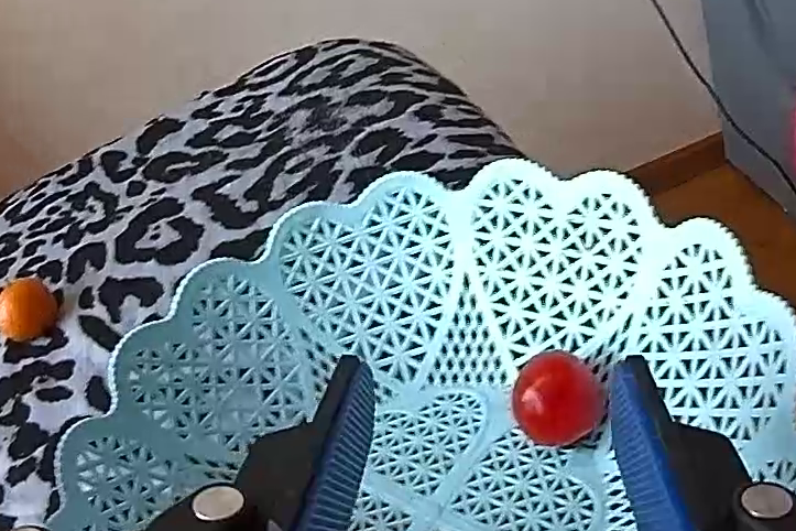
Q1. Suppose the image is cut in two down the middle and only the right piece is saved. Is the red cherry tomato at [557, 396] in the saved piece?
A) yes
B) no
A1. A

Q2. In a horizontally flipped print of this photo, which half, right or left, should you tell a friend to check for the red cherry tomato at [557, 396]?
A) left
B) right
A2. A

